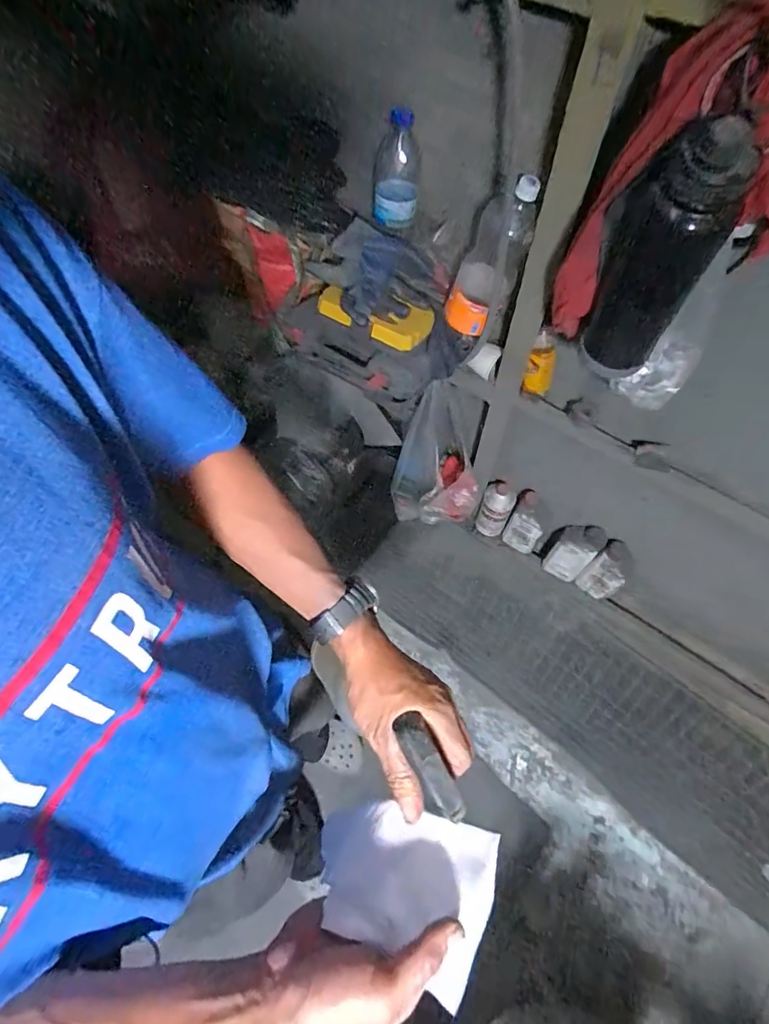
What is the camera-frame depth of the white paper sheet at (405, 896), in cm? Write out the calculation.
Edge pixels: (499, 835), (443, 1008)
Real size parallel to the image plane ≈ 14.7 cm
Size in pixels = √((499 − 443)² + (1008 − 835)²) = 182 px
Focal length ≈ 480 px
Distance from the camera = focal length × real size ÷ size in pixels = 480 × 14.7 ÷ 182 = 38.8 cm
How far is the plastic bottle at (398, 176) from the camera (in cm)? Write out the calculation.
Edge pixels: (401, 107), (391, 229)
Real size parallel to the image plane ≈ 20.0 cm
Size in pixels = √((401 − 391)² + (229 − 107)²) = 122 px
Distance from the camera = focal length × real size ÷ size in pixels = 480 × 20.0 ÷ 122 = 78.7 cm
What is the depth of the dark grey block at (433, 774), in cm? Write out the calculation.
Edge pixels: (405, 713), (455, 823)
Real size parallel to the image plane ≈ 9.6 cm
Size in pixels = √((455 − 405)² + (823 − 713)²) = 121 px
Distance from the camera = focal length × real size ÷ size in pixels = 480 × 9.6 ÷ 121 = 38.1 cm
